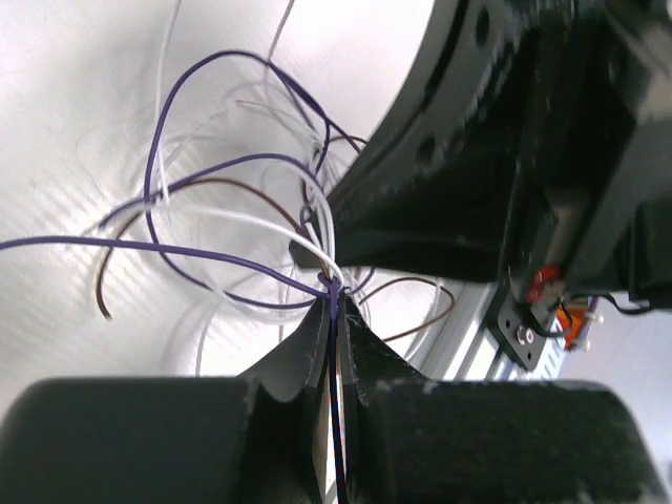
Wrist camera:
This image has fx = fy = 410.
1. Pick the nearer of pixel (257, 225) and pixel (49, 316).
Pixel (49, 316).
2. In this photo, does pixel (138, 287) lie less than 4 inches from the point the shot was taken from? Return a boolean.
False
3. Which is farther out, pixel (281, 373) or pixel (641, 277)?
Pixel (641, 277).
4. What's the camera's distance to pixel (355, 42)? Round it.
~9 inches.
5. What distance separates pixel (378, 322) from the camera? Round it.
~10 inches.
